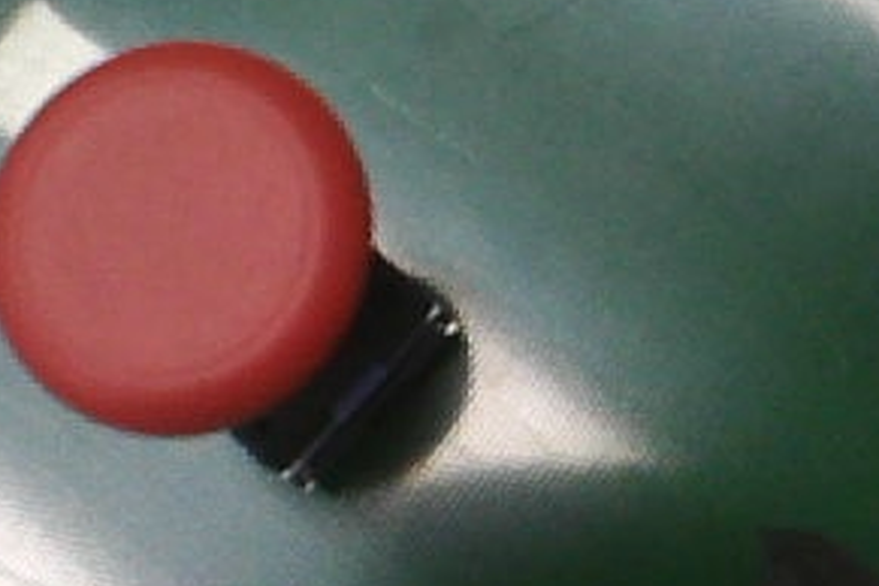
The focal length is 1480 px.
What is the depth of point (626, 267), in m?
0.205
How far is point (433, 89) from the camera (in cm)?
21.4
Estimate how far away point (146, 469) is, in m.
0.211
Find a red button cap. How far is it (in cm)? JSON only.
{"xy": [179, 206], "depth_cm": 12.1}
